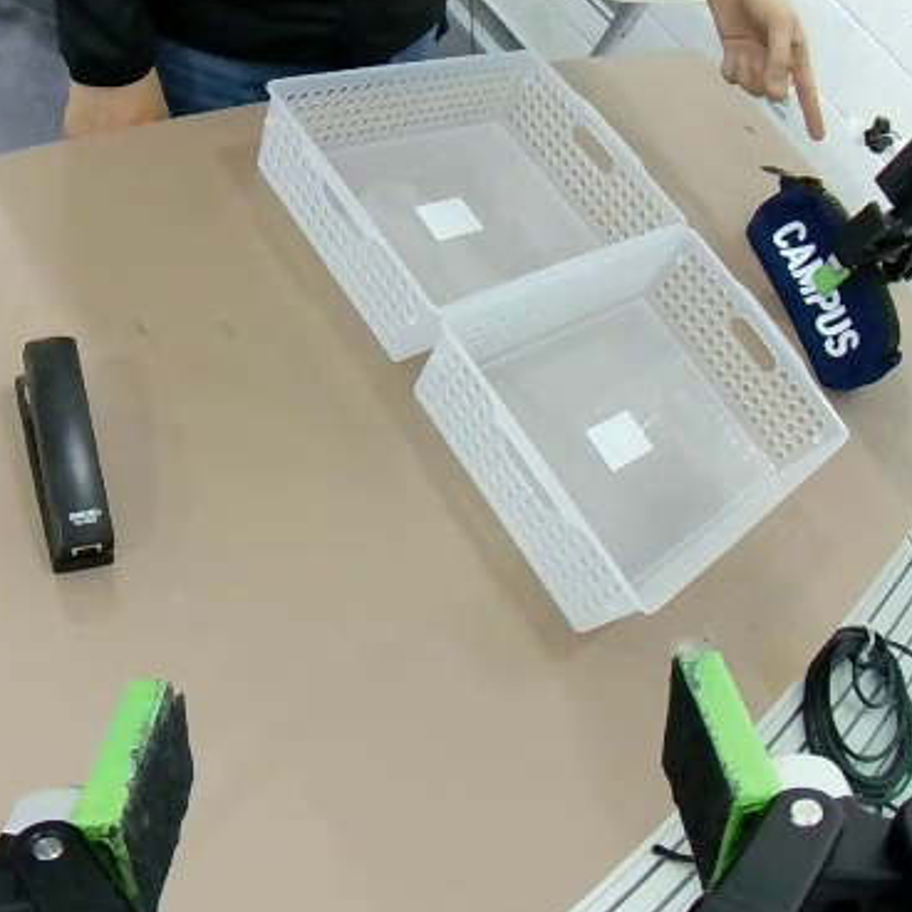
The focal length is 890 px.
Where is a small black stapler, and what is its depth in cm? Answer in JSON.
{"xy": [55, 415], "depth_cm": 42.6}
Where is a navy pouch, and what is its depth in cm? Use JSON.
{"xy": [848, 328], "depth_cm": 73.2}
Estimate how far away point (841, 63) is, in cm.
187.5
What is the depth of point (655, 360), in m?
0.701
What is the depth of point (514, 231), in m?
0.709
